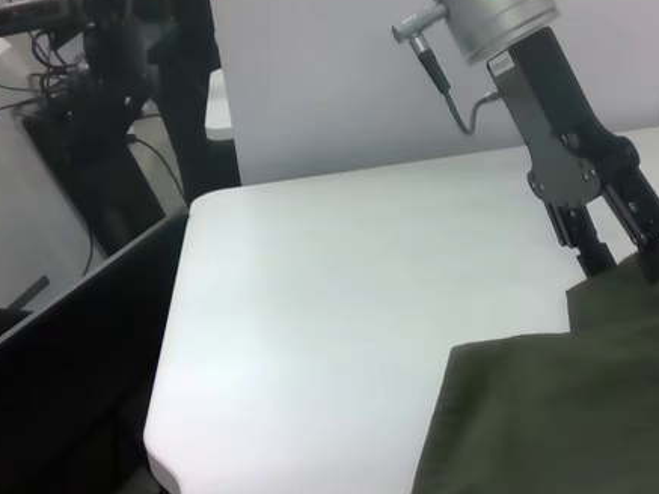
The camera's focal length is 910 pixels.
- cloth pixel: (629, 433)
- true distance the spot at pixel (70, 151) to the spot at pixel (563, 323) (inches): 51.7
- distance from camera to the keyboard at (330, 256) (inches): Not in frame.
